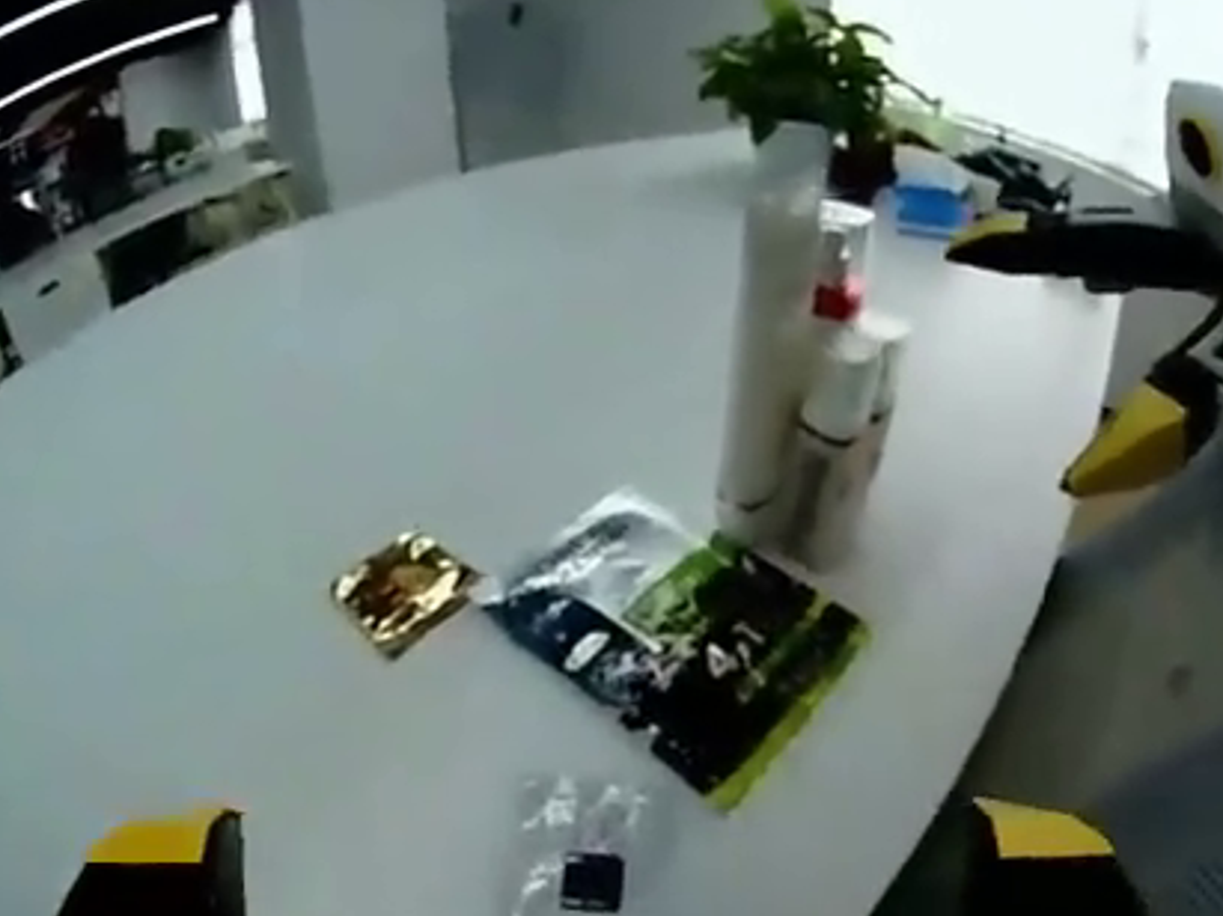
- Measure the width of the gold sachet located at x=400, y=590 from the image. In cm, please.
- 6.1 centimeters
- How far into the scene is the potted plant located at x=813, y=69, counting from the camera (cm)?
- 77.0 centimeters
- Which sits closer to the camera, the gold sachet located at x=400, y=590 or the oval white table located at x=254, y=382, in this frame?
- the gold sachet
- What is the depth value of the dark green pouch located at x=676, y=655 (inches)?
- 10.8 inches
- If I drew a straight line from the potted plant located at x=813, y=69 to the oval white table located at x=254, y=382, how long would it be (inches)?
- 38.2 inches
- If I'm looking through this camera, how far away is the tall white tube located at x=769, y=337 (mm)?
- 233 millimeters
